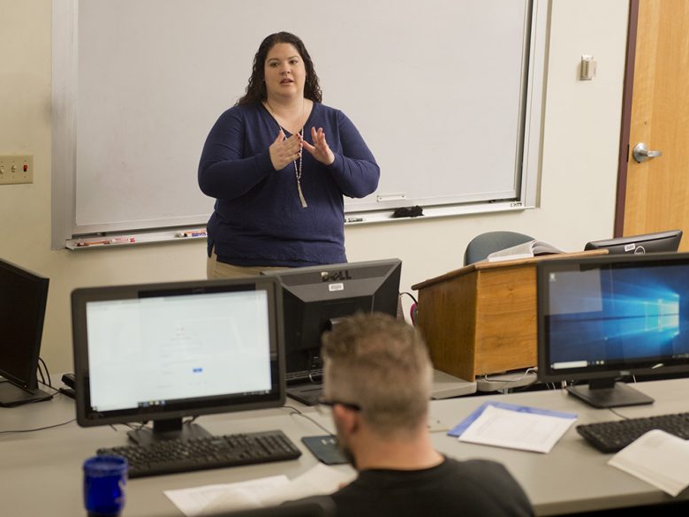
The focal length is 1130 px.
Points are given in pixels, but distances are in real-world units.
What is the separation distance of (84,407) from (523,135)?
132 inches

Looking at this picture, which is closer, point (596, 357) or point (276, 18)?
point (596, 357)

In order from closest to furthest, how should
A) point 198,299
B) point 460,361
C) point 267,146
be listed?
point 198,299 → point 460,361 → point 267,146

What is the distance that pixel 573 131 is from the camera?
5637 millimetres

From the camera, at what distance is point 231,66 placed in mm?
4679

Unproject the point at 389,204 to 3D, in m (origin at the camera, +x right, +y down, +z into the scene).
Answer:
(0.21, -0.25, 5.21)

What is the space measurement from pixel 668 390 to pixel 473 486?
1.54 meters

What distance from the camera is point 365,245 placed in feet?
17.0

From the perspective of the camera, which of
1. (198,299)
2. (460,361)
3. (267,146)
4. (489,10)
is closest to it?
(198,299)

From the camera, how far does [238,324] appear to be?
2810 mm

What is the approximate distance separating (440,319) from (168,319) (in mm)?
1057

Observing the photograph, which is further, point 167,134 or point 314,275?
point 167,134

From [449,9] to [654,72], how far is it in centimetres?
129

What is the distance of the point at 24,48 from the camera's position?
424 cm

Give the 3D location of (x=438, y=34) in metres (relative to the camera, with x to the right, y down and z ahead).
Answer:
(0.43, -1.03, 5.19)

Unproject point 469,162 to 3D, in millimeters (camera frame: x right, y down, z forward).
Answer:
(601, -463, 5410)

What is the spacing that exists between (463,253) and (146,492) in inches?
127

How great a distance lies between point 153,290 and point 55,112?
6.04 feet

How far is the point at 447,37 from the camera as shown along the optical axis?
5.22m

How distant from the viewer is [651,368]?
313 centimetres

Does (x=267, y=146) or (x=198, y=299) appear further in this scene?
(x=267, y=146)

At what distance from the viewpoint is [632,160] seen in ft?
19.1

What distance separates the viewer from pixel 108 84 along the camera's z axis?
14.5 ft
